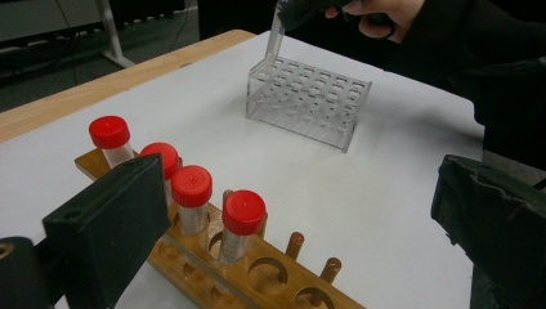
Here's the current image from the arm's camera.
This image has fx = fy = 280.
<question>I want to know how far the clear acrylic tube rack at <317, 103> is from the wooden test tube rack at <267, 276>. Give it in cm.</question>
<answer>Approx. 21.6 centimetres</answer>
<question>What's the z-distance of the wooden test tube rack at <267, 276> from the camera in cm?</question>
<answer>Approx. 23.0 centimetres</answer>
